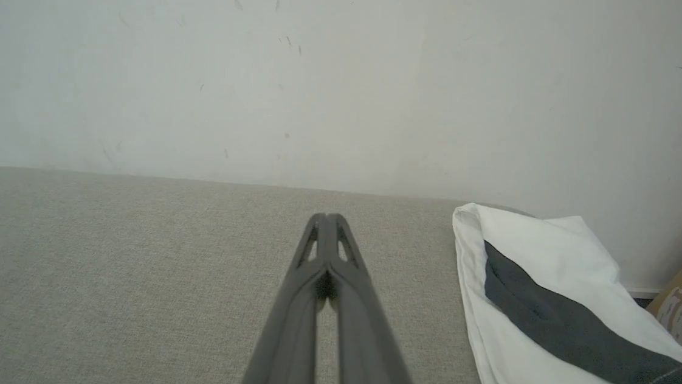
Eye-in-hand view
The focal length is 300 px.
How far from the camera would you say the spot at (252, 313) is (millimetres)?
261

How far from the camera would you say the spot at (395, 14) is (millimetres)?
459

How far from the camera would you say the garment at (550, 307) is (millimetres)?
260

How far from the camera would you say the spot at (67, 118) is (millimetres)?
565

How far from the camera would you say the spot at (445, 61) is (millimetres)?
495

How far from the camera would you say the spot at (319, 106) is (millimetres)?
541

